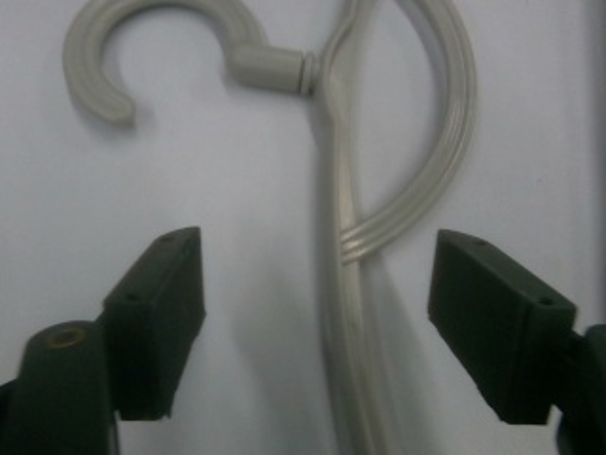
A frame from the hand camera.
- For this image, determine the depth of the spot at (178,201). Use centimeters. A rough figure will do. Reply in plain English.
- That's 13 cm.
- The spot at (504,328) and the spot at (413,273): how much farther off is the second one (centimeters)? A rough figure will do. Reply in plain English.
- Looks like 5 cm.
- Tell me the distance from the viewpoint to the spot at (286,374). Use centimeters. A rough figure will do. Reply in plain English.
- About 12 cm from the camera.
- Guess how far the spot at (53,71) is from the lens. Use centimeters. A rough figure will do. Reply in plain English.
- Close to 13 cm.
